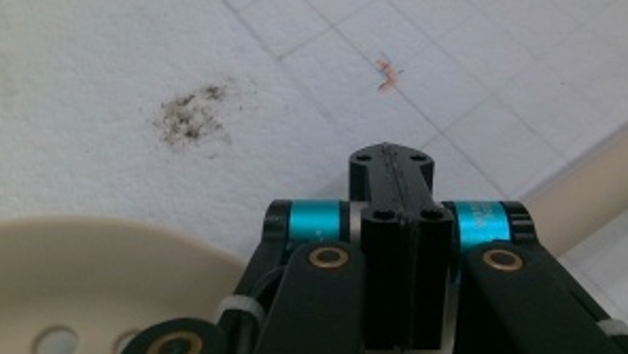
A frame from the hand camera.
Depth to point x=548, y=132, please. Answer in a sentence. Relative to the camera, point x=548, y=132 sits at a depth of 11.8 cm.
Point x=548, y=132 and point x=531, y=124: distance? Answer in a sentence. The distance separating point x=548, y=132 and point x=531, y=124 is roughly 0.5 cm.
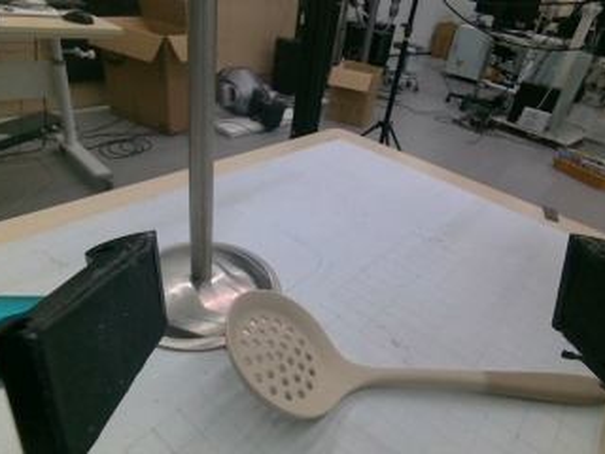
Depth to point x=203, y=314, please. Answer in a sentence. Relative to the camera, point x=203, y=314 sits at a depth of 35.2 cm.
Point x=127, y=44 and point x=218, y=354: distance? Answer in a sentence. The distance separating point x=127, y=44 and point x=218, y=354 is roughly 221.2 cm.
